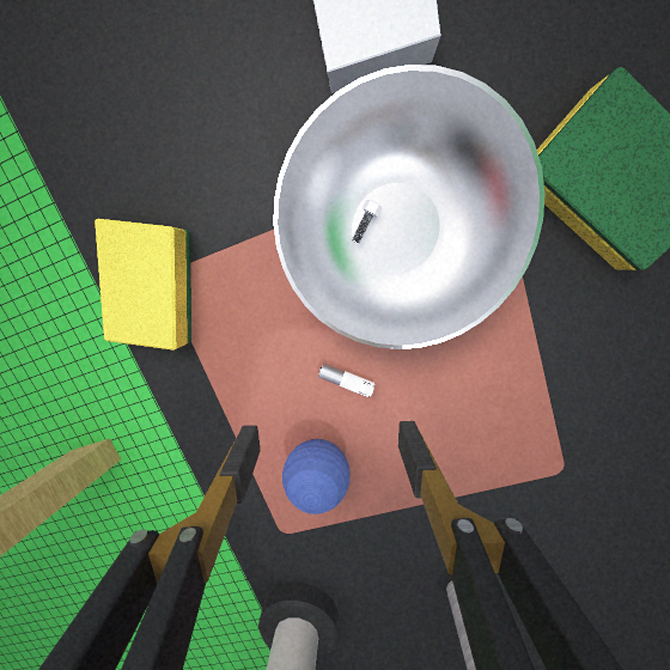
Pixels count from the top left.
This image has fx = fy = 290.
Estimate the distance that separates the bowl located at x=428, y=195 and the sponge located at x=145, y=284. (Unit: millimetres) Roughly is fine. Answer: 239
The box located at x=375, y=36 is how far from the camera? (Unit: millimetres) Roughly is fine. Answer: 190
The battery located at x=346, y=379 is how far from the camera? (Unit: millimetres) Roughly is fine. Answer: 258
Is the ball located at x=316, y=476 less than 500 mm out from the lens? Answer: Yes.
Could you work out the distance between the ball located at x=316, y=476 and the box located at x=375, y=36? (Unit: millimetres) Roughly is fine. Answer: 315
